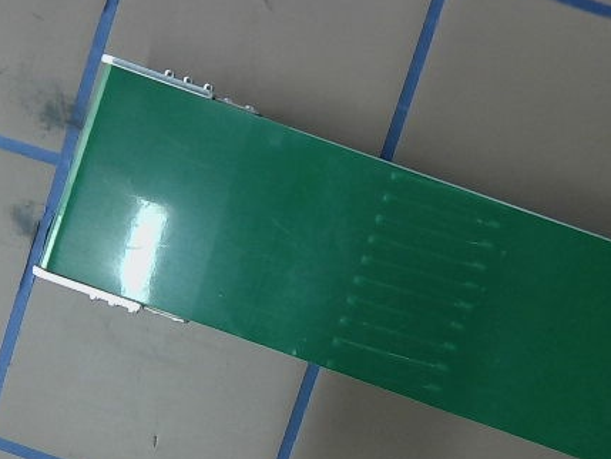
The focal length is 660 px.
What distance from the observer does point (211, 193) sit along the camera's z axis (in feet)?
1.488

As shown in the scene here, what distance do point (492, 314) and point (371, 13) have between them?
0.812 ft

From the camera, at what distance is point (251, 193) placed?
45.3cm

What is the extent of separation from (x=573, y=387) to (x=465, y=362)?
0.076 metres

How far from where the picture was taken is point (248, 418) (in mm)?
529

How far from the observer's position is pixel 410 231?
1.478 feet

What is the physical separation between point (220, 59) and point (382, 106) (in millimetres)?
133

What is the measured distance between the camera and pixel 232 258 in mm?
455

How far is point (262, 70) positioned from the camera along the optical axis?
1.707 ft

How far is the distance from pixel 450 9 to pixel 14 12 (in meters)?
0.343

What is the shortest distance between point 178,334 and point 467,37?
32.6 centimetres

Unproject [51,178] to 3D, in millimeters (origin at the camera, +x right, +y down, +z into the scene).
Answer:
(-203, -41, 525)

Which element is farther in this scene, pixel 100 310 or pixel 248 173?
pixel 100 310

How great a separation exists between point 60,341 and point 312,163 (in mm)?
257

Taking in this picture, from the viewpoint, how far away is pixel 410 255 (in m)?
0.451

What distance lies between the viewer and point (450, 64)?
518 millimetres

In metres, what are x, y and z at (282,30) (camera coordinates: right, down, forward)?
(-0.018, -0.155, 0.519)

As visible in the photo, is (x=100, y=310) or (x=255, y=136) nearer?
(x=255, y=136)

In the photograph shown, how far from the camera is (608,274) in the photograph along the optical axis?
0.449 m

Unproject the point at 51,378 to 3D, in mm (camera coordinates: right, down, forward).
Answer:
(-207, 121, 530)
